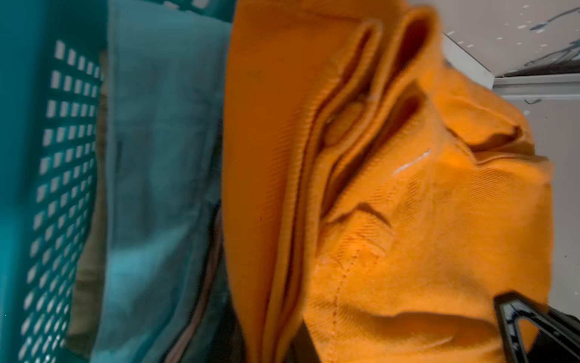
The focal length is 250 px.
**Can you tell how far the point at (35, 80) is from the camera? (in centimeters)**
About 8.6 cm

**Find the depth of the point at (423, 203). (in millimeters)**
About 157 mm

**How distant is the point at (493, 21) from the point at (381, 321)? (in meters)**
About 0.496 m

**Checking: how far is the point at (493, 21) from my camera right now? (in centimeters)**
About 42.3 cm

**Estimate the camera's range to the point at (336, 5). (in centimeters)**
About 7.9 cm

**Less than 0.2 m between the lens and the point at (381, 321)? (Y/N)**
Y

